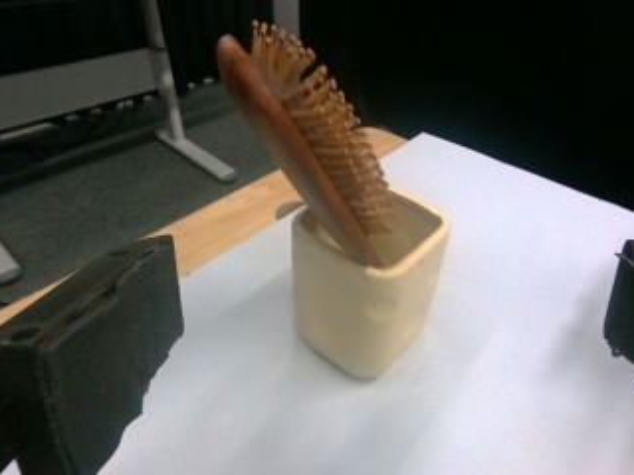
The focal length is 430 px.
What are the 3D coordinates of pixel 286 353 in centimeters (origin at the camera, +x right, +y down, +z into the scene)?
(-2.2, 8.8, 32.8)

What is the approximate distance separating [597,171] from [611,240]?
41.4 cm

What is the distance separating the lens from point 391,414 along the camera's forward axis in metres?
0.289

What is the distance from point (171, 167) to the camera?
5.716ft

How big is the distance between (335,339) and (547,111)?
77.2 centimetres

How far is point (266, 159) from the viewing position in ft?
5.897

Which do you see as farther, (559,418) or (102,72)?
(102,72)

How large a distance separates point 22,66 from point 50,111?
18.9 centimetres

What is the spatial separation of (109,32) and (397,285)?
182.9 cm

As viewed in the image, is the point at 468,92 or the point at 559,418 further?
the point at 468,92

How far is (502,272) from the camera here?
0.395m

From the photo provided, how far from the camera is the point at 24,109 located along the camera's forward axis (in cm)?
146.4

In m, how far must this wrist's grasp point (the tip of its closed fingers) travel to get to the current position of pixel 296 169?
0.093

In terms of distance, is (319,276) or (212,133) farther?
(212,133)

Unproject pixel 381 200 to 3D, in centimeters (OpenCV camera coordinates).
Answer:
(3.4, -1.9, 22.3)

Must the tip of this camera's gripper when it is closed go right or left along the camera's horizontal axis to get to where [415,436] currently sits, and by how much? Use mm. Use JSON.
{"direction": "right", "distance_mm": 45}

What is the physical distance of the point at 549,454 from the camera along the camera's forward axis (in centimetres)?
26.5

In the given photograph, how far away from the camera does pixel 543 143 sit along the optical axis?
848 millimetres

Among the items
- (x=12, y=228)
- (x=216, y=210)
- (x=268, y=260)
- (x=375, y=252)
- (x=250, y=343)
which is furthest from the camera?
(x=12, y=228)

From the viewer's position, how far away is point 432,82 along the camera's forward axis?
1.129 m

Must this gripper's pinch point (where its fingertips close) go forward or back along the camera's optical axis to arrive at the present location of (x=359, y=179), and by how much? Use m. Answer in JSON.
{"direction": "forward", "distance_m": 0.093}

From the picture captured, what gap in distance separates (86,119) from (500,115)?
184.6 cm

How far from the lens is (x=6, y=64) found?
150.3cm

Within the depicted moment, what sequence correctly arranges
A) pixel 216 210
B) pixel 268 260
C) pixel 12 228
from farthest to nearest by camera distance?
pixel 12 228
pixel 216 210
pixel 268 260

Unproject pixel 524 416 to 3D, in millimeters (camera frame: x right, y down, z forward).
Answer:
(143, 124, 285)

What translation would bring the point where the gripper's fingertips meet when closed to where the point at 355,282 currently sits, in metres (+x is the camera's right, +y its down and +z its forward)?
(0.003, 0.018, 0.135)

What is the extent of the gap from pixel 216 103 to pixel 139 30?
52.5 cm
